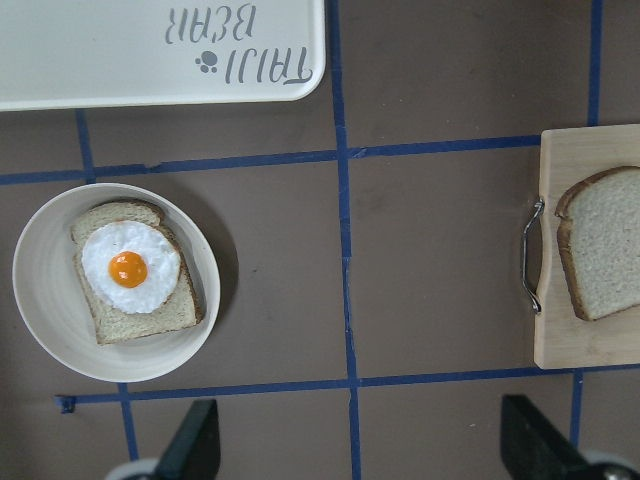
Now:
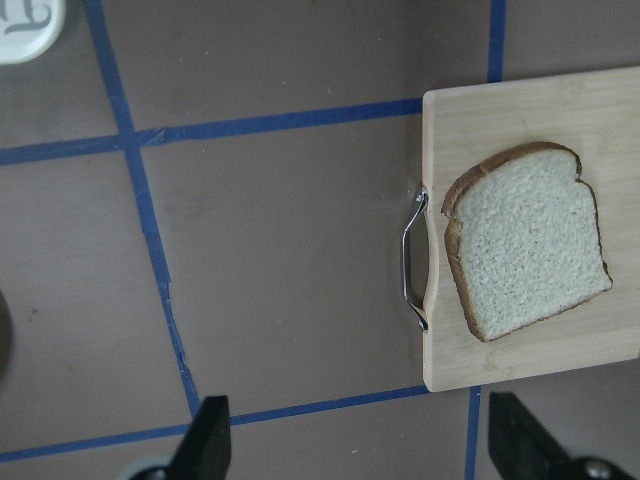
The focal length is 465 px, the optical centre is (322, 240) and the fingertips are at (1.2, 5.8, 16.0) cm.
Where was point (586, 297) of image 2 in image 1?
out of view
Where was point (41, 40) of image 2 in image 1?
[305, 88]
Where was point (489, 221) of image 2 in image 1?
[592, 220]
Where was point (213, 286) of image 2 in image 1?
[380, 263]
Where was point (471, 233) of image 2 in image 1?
[578, 229]
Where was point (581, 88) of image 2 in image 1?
out of view
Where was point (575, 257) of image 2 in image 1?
out of view
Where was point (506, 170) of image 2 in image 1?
[604, 183]
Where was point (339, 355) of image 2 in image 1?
[467, 332]
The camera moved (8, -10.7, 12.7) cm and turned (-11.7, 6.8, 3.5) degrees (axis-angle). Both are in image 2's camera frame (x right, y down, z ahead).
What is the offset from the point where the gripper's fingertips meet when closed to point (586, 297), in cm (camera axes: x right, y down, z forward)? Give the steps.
Match in image 1: out of view, so can't triangulate
Depth by eye ≈ 34.7 cm
Right of the camera = (x - centre x) * depth / focal length = (586 - 322) * 34.7 / 465 = 19.7 cm
Down from the camera = (y - centre y) * depth / focal length = (297 - 240) * 34.7 / 465 = 4.3 cm
From the fingertips = (right, down, depth) - fingertips = (19.7, 4.3, 34.7) - (1.2, 5.8, 16.0) = (18.5, -1.5, 18.7) cm
Would the fingertips close on that exact spot? no
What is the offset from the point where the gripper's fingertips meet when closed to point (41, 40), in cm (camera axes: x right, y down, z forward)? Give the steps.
Match in image 1: (305, 88)
Lens distortion: small
With the camera's turn undone = (305, 88) rotated by (11.7, -6.8, -3.5) degrees = (231, -26)
Shift in x = 231 - 41 = 190 px
Pixels from centre = 231 - 322 = -91 px
Depth = (focal length * move right - pixels from centre * move ahead) / shift = (465 * 8 - (-91) * 12.7) / 190 = (3720 - (-1155.7)) / 190 = 4875.7 / 190 = 25.7 cm
Right of the camera = (x - centre x) * depth / focal length = (41 - 322) * 25.7 / 465 = -15.5 cm
Down from the camera = (y - centre y) * depth / focal length = (40 - 240) * 25.7 / 465 = -11.1 cm
From the fingertips = (right, down, depth) - fingertips = (-15.5, -11.1, 25.7) - (1.2, 5.8, 16.0) = (-16.7, -16.9, 9.7) cm
Would the fingertips close on that exact spot? no
